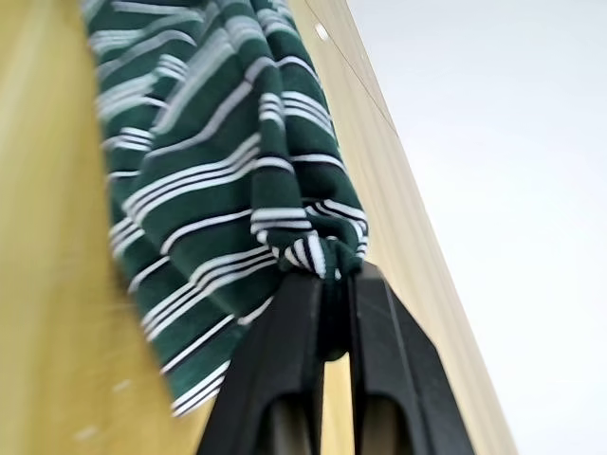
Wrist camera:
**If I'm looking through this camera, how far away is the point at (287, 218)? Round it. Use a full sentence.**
By my estimate, the point at (287, 218) is 9 centimeters from the camera.

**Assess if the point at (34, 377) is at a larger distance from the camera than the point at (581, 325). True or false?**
False.

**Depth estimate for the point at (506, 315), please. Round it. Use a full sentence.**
The point at (506, 315) has a depth from the camera of 60 centimeters.

